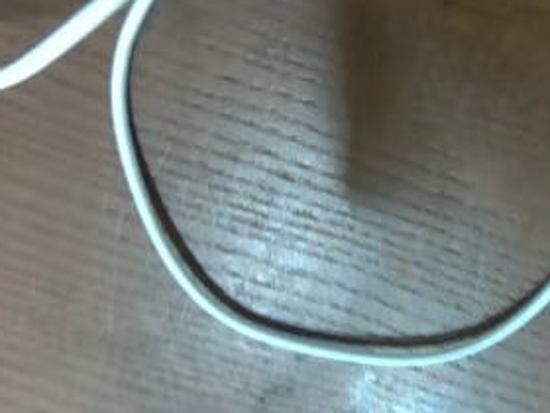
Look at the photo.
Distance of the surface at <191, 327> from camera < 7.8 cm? no
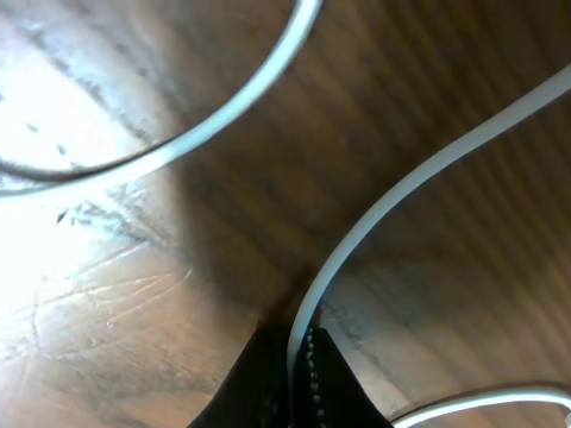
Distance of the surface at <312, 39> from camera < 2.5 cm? no
